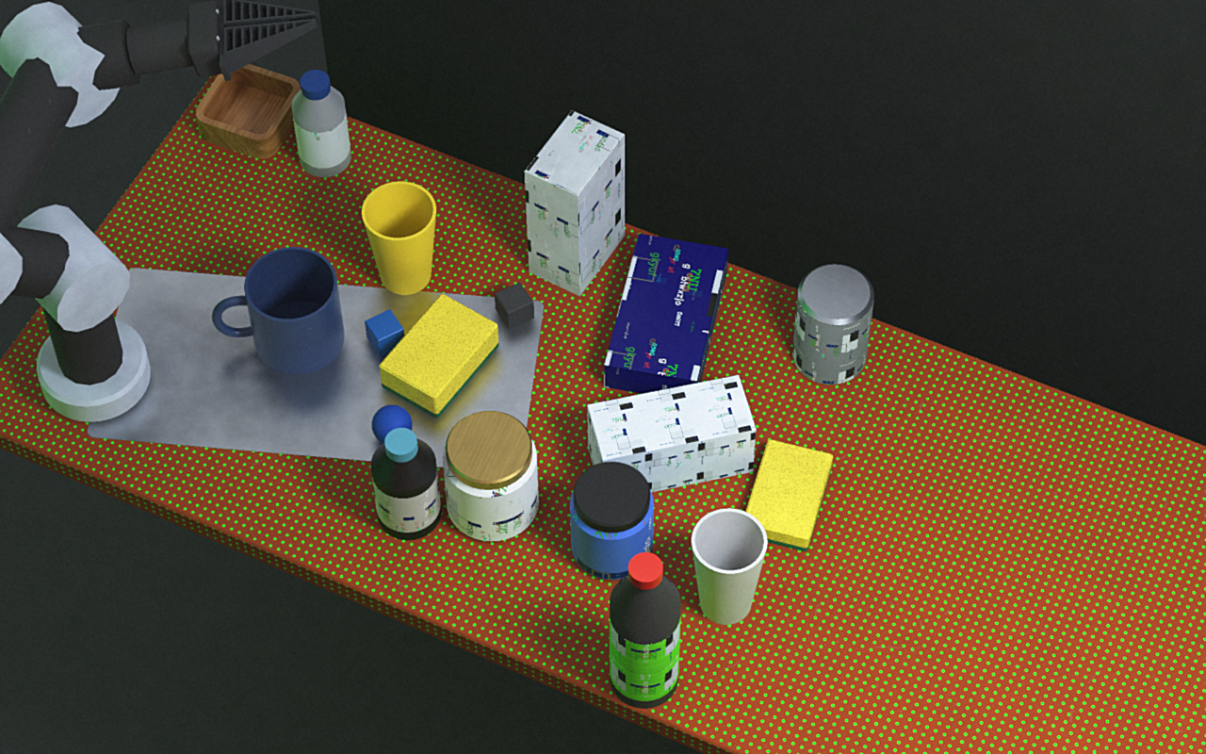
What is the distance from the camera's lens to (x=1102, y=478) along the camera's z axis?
107.66 inches

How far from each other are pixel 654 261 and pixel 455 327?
21.4 centimetres

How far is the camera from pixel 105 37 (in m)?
2.659

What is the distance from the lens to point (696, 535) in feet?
8.451

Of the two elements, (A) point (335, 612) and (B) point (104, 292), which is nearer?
(B) point (104, 292)

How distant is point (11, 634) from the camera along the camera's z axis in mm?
3578

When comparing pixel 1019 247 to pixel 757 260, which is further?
pixel 757 260

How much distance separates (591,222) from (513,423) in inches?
10.08

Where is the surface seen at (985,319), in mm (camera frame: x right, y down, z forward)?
(427, -65, 3135)

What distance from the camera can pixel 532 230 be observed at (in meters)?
2.815

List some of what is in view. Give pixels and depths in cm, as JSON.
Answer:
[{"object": "cup", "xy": [401, 235], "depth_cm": 286.6}, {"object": "sponge", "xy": [439, 355], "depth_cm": 277.4}]

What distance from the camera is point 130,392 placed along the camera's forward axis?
276.4 centimetres

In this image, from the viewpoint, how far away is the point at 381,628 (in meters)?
3.580

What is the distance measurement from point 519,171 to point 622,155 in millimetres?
553

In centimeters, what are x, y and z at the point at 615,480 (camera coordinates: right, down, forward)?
(1.2, 9.6, 262.0)

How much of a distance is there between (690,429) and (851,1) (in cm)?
48.3

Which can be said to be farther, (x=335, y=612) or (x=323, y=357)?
(x=335, y=612)

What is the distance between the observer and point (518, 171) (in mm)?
3330
